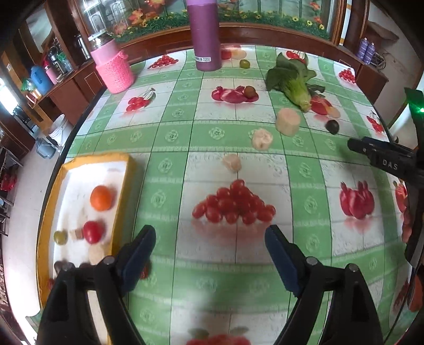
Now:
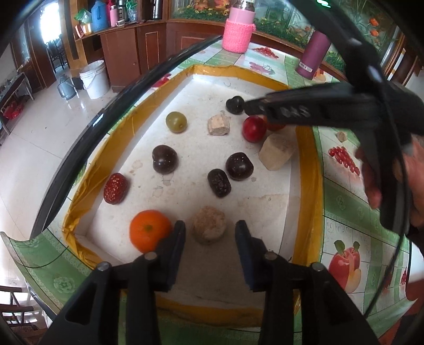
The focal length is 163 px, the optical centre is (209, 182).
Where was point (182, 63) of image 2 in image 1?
[70, 147]
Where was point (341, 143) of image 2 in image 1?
[234, 173]
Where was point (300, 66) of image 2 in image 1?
[197, 61]
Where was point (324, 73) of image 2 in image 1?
[242, 47]
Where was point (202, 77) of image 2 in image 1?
[73, 170]
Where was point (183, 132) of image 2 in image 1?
[67, 241]
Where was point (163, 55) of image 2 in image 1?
hidden
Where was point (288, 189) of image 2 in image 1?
hidden
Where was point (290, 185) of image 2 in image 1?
hidden
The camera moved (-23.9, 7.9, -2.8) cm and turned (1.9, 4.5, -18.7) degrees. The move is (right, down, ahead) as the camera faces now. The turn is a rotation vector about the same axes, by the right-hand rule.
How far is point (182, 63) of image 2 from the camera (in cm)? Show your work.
Match in image 1: (70, 147)
Lens distortion: too large to triangulate
Depth by eye ≈ 27.3 cm
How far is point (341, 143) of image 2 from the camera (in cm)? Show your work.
Match in image 1: (234, 173)
Lens distortion: too large to triangulate
Depth by eye ≈ 23.3 cm
